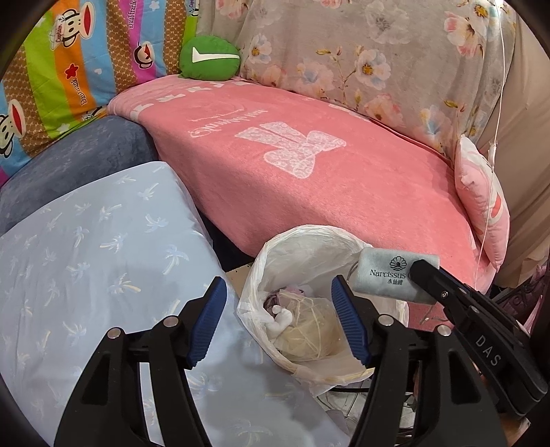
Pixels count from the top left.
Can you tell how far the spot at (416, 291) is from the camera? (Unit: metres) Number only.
0.133

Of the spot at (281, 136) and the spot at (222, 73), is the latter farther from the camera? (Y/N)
Y.

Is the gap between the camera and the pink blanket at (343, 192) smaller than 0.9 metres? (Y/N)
Y.

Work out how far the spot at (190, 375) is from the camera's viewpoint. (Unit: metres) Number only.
0.183

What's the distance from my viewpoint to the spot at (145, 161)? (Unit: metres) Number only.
0.644

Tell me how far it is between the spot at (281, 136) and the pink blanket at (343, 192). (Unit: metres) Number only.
0.228

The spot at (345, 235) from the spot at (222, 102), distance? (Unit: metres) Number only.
0.616

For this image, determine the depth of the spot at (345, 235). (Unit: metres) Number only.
0.351

